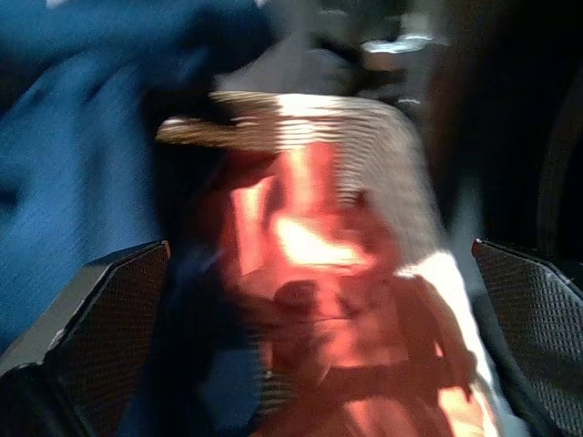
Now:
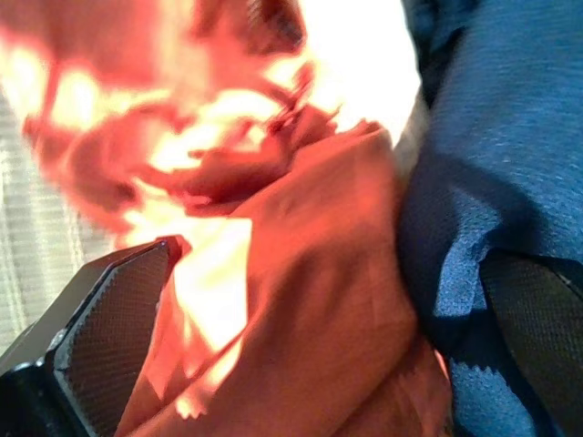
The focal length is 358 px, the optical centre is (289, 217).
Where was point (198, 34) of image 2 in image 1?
[322, 224]
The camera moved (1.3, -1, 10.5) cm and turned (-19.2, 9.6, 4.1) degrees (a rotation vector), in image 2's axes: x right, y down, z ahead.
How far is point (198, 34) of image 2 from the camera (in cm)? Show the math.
Match in image 1: (322, 224)
Lens distortion: small
With the camera's turn undone = (322, 224) rotated by (19.2, -9.6, -4.1) degrees = (257, 100)
Shift in y = 100 − 34 = 66 px
Pixels from centre = 100 − 217 = -117 px
Depth = (focal length × move down − pixels from centre × move ahead) ÷ shift = (358 × (-1) − (-117) × 10.5) ÷ 66 = (-358 − (-1228.5)) ÷ 66 = 870.5 ÷ 66 = 13.2 cm
